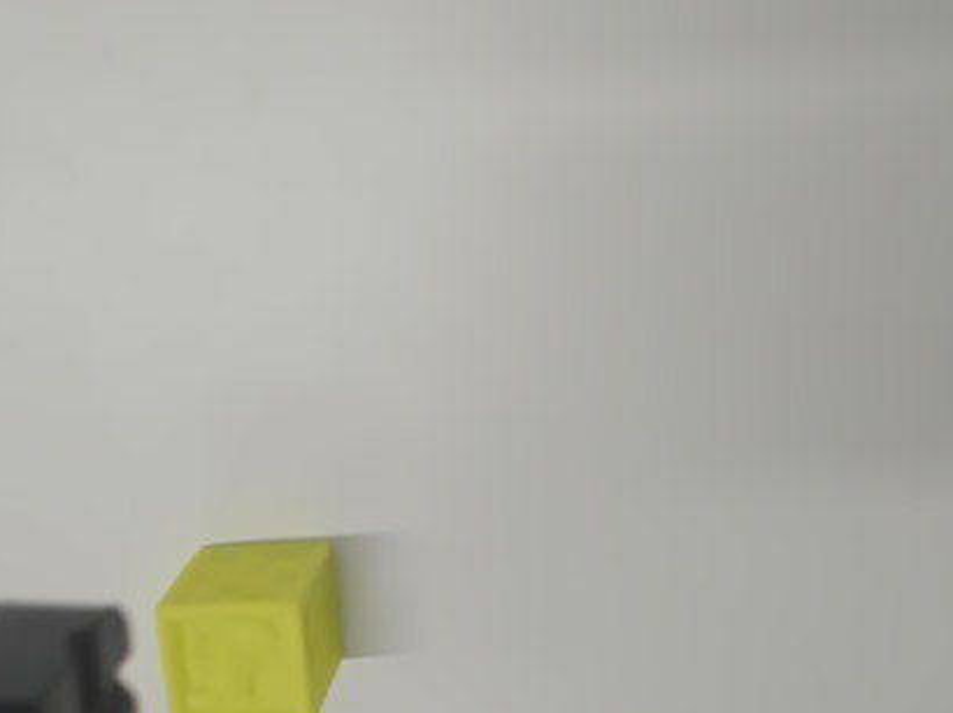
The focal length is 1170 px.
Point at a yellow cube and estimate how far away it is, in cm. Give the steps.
Location: (247, 618)
Opposite edges: (161, 642), (340, 633)
Apparent size = √((340 - 161)² + (642 - 633)²) = 179 px
Real size ≈ 7.0 cm
Depth = focal length · real size / apparent size = 1170 · 7.0 / 179 = 45.8 cm
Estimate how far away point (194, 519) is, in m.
0.49
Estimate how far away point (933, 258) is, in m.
0.46
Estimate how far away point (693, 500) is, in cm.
48.5
